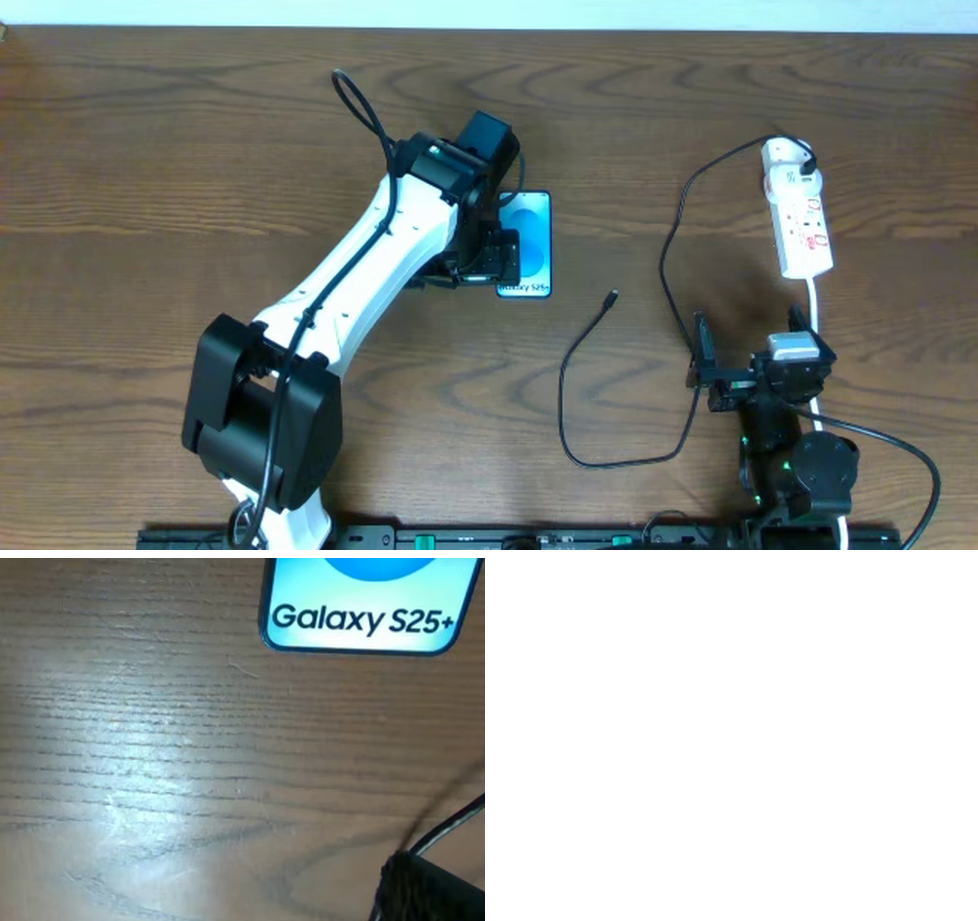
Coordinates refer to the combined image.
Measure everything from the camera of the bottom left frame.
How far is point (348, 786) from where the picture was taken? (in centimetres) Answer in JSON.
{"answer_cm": 23}
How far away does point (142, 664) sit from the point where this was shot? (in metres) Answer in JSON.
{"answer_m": 0.18}
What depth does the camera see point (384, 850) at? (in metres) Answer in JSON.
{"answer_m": 0.26}
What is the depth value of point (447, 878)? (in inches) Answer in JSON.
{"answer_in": 4}
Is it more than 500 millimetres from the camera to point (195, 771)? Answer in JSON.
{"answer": false}
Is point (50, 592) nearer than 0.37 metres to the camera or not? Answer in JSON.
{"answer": true}
